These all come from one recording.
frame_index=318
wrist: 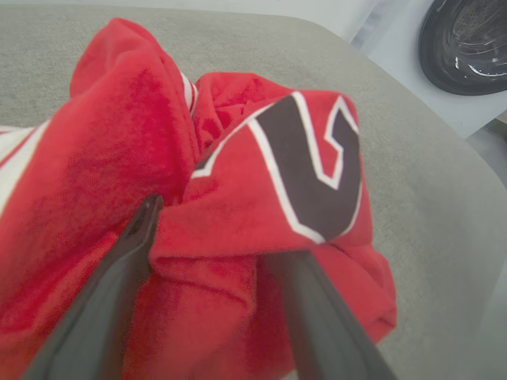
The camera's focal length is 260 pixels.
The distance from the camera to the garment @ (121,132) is 83 millimeters.
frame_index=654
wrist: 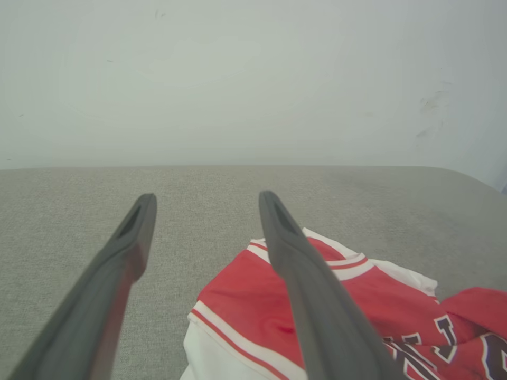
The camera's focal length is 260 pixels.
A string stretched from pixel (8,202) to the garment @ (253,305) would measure 362 millimeters.
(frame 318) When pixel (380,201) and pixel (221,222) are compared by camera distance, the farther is pixel (380,201).
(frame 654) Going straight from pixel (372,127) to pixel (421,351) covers 655 millimeters.
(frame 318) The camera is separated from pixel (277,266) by 83 millimeters.
